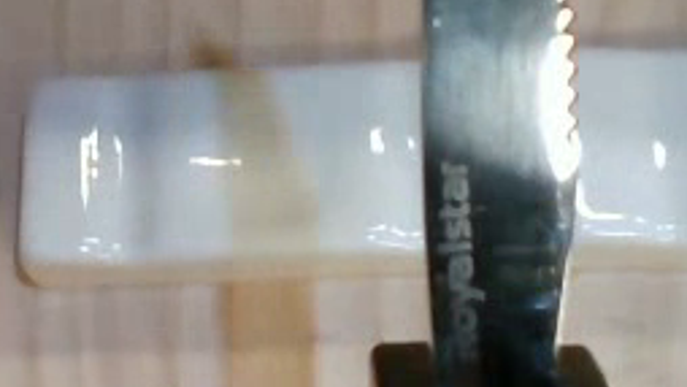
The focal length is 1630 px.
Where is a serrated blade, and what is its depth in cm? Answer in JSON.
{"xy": [499, 23], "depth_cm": 17.0}
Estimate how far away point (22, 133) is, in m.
0.357
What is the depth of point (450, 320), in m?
0.174
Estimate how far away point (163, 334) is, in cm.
34.5
